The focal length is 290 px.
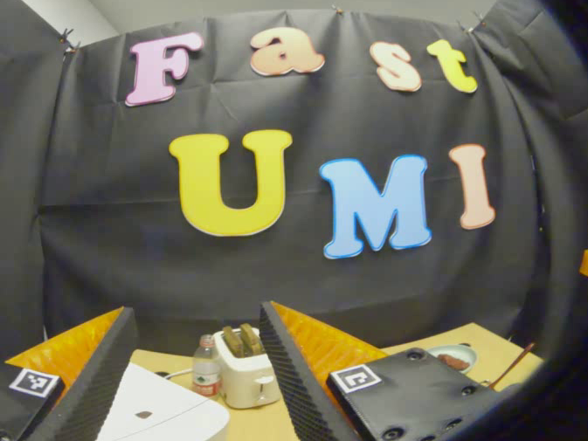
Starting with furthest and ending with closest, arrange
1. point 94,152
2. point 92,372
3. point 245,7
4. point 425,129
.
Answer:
point 245,7, point 425,129, point 94,152, point 92,372

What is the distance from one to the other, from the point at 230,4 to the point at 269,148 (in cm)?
231.3

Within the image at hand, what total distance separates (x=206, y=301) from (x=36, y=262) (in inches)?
23.90

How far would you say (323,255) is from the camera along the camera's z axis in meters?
0.769

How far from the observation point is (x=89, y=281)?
0.653 m

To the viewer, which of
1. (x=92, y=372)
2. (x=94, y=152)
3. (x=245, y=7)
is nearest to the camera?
(x=92, y=372)

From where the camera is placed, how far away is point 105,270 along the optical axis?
66.5 cm

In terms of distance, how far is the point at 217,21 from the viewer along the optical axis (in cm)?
79.7

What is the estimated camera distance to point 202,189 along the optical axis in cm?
71.3

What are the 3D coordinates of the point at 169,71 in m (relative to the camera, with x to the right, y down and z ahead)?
(-0.384, -0.576, 0.744)

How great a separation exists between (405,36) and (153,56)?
3.450 feet

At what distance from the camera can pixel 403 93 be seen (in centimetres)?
84.1

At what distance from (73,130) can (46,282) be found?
24.21 inches

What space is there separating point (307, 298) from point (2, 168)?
1029mm

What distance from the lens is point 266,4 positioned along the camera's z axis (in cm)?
186.7

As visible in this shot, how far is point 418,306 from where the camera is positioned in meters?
0.789

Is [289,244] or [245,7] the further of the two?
[245,7]

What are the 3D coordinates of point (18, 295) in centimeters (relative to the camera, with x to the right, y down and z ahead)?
(-81.4, 32.3, 52.8)

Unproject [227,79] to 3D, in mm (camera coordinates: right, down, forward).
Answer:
(-182, -507, 760)

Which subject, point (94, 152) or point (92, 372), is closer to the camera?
point (92, 372)

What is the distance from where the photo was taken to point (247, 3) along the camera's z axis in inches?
71.65

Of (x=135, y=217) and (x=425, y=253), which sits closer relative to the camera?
(x=135, y=217)

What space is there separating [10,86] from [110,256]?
30.14 inches
